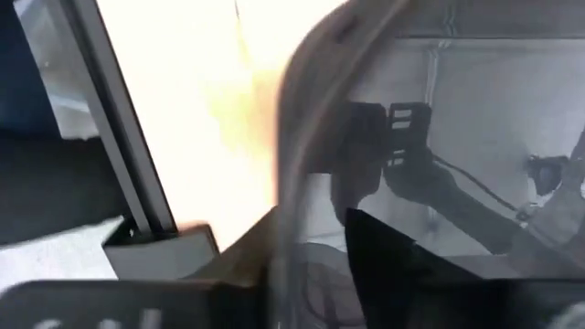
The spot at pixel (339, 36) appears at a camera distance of 5.4 in.
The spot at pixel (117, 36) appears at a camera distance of 5.1 in.
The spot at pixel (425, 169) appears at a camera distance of 6.4 in.
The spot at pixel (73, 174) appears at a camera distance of 6.7 in.
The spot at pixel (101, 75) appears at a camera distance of 5.4 in.
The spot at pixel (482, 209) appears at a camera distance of 6.9 in.
